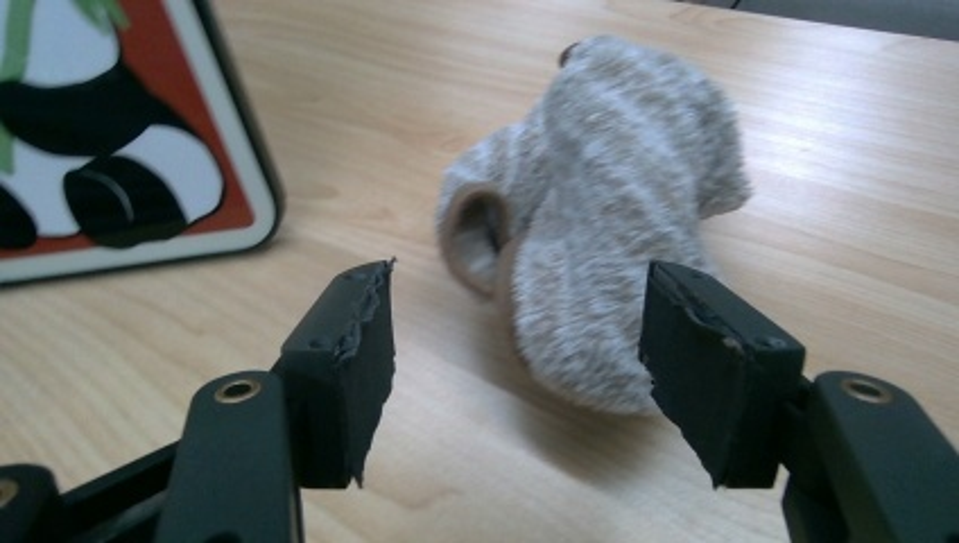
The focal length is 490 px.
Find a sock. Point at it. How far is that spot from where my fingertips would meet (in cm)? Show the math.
Where the fingertips would meet: pixel (516, 309), depth ≈ 11.2 cm
Sock: pixel (611, 238), depth ≈ 13.9 cm
Ahead = object depth - fingertip depth = 13.9 - 11.2 = 2.7 cm
Right of the fingertips ≈ 2.9 cm
Down from the fingertips ≈ -1.8 cm
Distance = √(ahead² + right² + down²) = √(2.7² + 2.9² + (-1.8)²) = 4.4 cm
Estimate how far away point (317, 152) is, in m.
0.285
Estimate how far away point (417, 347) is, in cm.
20.4
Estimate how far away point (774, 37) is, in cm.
29.8
